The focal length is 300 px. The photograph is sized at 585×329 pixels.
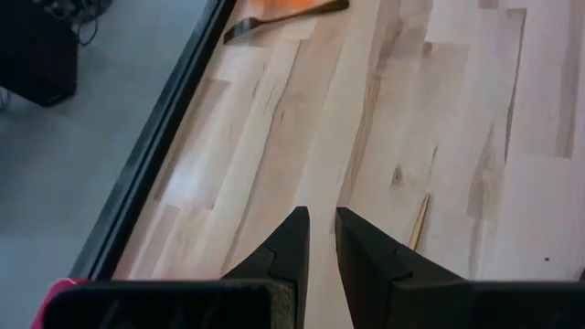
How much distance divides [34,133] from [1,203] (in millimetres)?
466

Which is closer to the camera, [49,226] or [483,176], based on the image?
[483,176]

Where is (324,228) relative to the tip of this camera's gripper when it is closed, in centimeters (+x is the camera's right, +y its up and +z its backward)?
(1.8, -3.8, -16.8)

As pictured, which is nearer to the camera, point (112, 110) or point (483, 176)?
point (483, 176)

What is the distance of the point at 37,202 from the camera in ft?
5.546

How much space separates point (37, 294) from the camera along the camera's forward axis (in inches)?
57.23

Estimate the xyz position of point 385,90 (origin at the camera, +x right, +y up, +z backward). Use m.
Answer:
(0.094, 0.080, -0.307)

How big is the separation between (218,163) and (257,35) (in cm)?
18.4

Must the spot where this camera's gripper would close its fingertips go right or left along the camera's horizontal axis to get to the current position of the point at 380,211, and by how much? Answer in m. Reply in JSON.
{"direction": "right", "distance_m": 0.067}

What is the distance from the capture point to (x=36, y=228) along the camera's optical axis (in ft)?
5.313

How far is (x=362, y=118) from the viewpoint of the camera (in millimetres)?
305

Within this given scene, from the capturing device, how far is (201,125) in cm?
37.2

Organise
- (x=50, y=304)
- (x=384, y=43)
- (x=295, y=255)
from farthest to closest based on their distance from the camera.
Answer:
(x=384, y=43) → (x=295, y=255) → (x=50, y=304)

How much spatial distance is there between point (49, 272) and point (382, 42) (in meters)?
1.889

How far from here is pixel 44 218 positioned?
1625 millimetres

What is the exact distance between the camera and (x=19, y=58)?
165.2cm

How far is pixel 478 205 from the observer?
0.244 meters

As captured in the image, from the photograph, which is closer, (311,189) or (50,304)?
(50,304)

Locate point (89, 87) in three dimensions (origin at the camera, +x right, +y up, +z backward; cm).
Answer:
(-135.1, 52.4, -192.1)

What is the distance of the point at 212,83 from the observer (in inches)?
15.36

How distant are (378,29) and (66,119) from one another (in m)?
2.196

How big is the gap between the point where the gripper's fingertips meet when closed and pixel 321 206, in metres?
0.179

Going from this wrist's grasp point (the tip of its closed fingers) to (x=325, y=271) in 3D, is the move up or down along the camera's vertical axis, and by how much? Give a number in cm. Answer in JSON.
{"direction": "down", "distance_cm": 7.5}

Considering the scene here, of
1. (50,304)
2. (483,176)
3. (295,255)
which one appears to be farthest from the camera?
(483,176)

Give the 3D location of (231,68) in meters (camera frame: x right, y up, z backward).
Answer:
(-0.083, 0.129, -0.388)

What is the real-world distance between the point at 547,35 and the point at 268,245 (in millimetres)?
345

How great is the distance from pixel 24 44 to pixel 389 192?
2.325 metres
